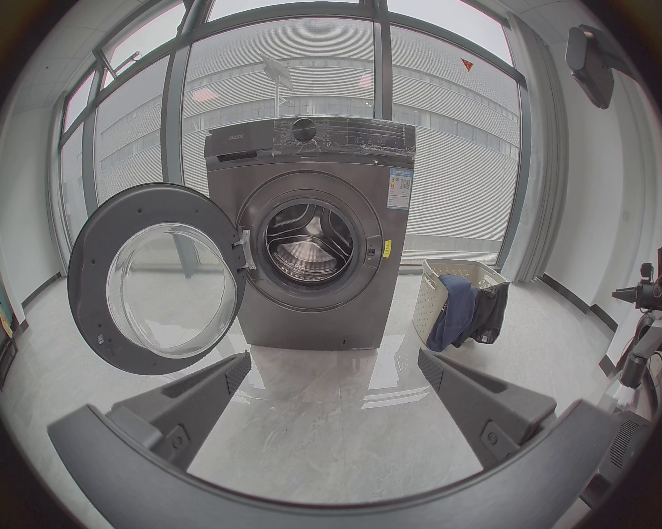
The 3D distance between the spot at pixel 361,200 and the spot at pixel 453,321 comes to 54.2 cm.
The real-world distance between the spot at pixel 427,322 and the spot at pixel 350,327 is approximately 36.4 cm.
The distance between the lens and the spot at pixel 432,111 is 93.0 cm.
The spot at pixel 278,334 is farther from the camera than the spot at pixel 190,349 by 34.3 cm.
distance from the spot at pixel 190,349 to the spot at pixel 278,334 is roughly 37.3 cm
